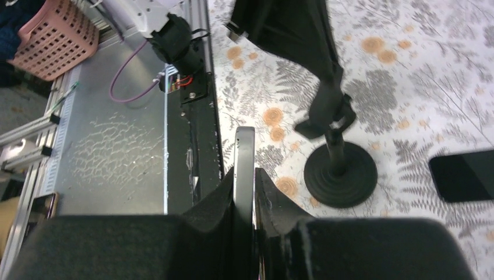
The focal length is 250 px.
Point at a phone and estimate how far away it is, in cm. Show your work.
Pixel: (462, 171)
Endpoints: (461, 154), (465, 201)
Span in the image = sqrt((465 - 461)^2 + (201 - 154)^2) = 47 px
Actual span: about 6.7 cm
Distance from the camera = focal length * actual span / span in the image = 250 * 6.7 / 47 = 35.6 cm
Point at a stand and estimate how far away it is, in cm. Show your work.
Pixel: (340, 170)
Endpoints: (311, 154), (370, 195)
Span in the image = sqrt((370 - 311)^2 + (195 - 154)^2) = 72 px
Actual span: about 10.9 cm
Distance from the camera = focal length * actual span / span in the image = 250 * 10.9 / 72 = 37.8 cm
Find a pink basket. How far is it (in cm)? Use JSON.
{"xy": [59, 34], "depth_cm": 73.8}
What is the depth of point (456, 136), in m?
0.375
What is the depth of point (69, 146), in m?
0.683
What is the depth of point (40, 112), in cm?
202.3
